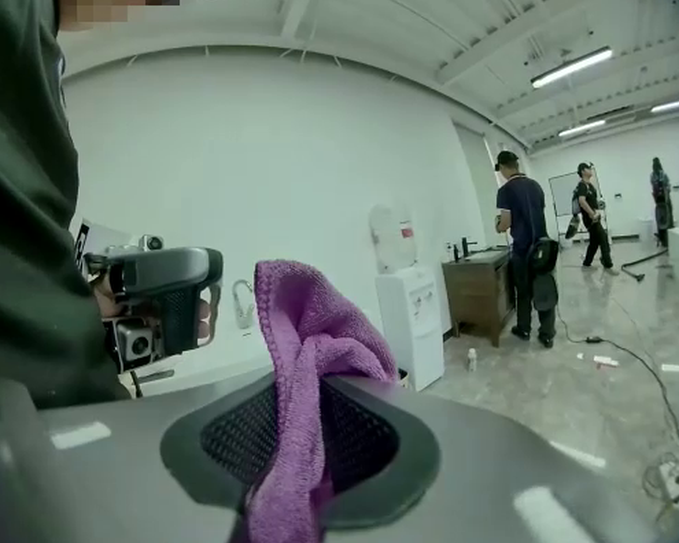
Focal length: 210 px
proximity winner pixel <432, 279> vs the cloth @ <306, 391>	the cloth @ <306, 391>
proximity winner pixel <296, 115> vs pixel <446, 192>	pixel <296, 115>
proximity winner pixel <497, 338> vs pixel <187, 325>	pixel <187, 325>
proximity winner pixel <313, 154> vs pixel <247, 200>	pixel <247, 200>
